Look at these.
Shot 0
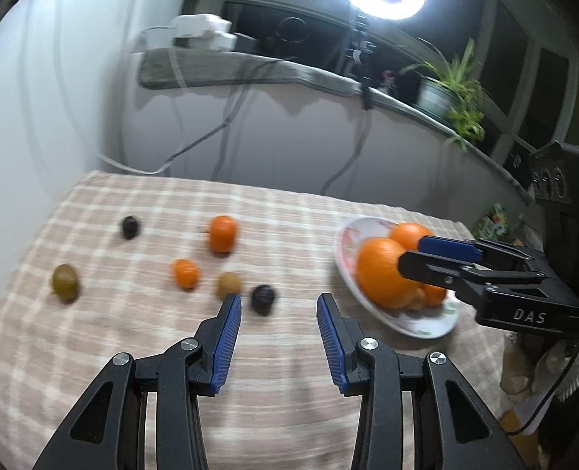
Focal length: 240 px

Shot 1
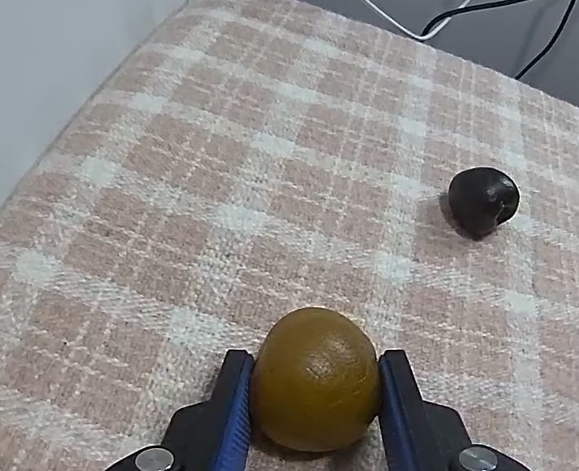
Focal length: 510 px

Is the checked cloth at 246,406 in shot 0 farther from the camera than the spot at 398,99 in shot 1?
No.
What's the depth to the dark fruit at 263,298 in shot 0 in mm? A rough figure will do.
Approx. 190 mm.
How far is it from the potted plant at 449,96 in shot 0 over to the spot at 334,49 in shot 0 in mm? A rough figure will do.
Approx. 328 mm.
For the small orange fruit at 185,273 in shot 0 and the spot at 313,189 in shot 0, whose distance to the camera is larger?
The spot at 313,189 in shot 0.
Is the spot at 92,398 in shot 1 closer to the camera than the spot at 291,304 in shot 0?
Yes.
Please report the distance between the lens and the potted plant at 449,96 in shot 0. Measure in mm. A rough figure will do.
Approx. 440 mm.
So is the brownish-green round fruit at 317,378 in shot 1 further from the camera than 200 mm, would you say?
No.
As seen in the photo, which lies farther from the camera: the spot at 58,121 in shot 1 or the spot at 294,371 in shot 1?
The spot at 58,121 in shot 1.
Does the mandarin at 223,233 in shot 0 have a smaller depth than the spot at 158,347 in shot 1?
No.
